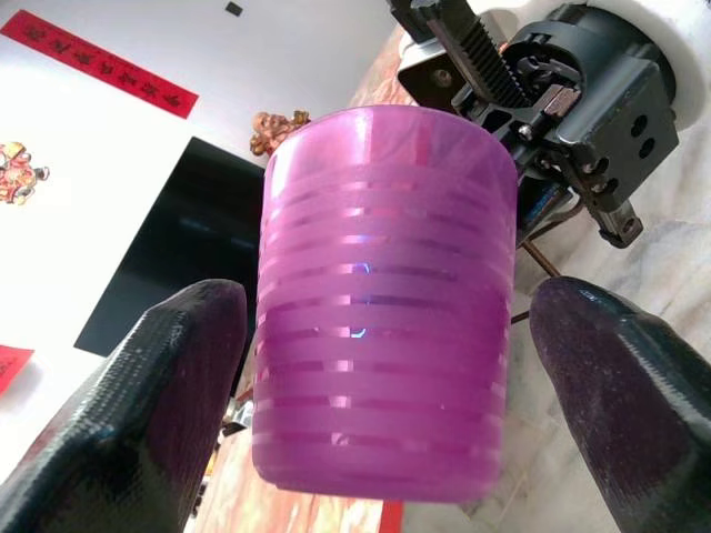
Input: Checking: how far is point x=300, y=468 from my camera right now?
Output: Approximately 0.086 m.
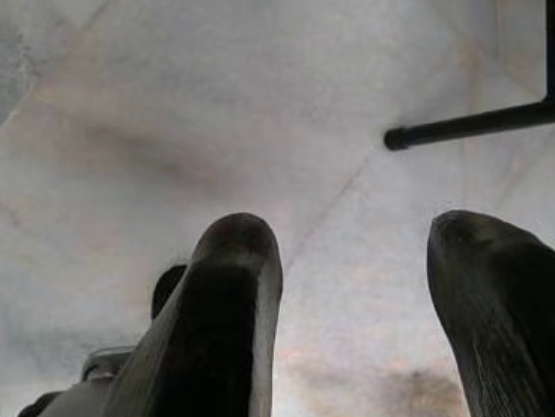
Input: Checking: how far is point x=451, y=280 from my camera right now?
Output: Approximately 0.090 m.
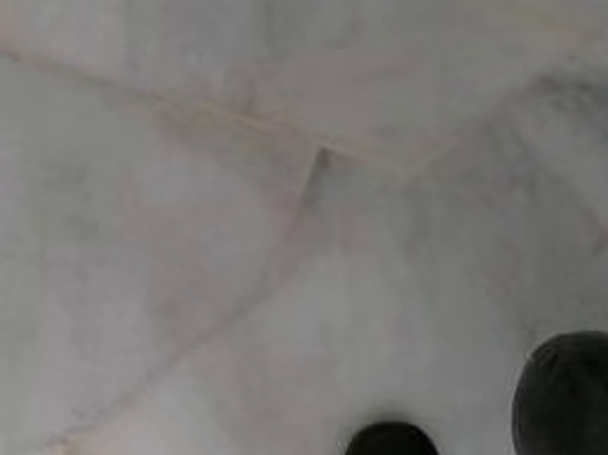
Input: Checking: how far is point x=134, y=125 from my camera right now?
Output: Approximately 0.701 m.
